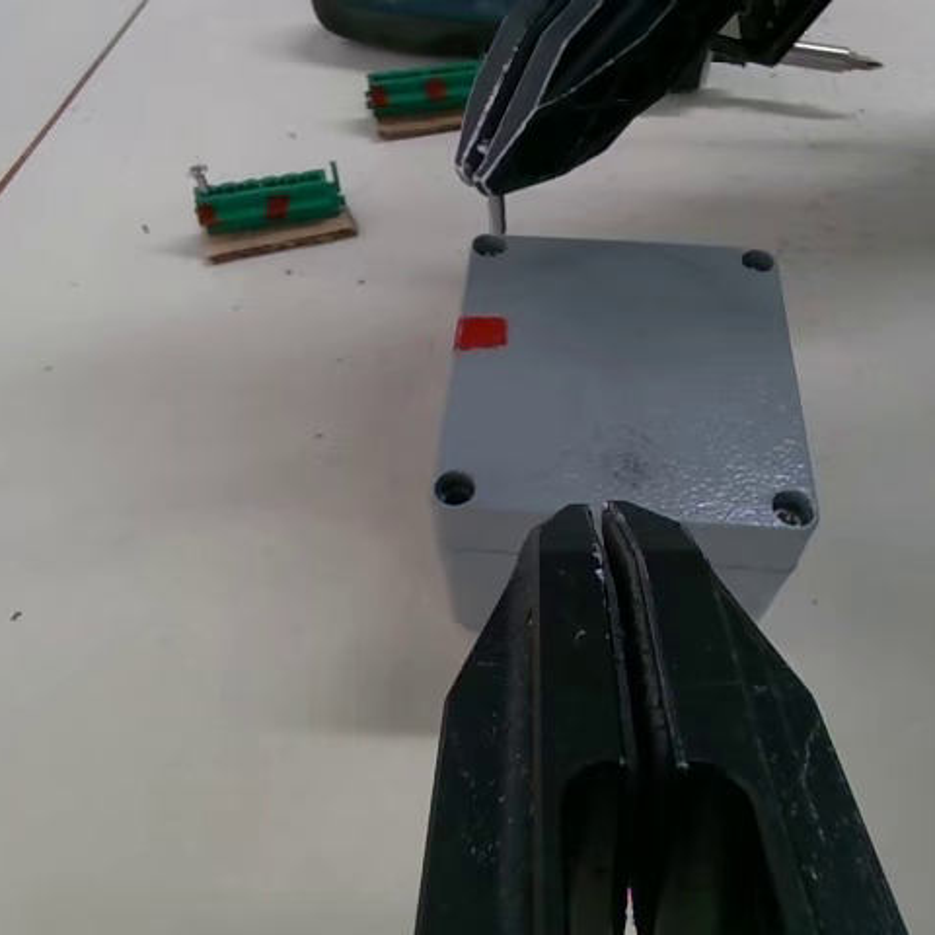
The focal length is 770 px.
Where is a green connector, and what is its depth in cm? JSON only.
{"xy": [304, 195], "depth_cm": 26.0}
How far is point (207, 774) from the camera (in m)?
0.162
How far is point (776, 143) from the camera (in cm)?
30.7
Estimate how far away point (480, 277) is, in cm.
16.4
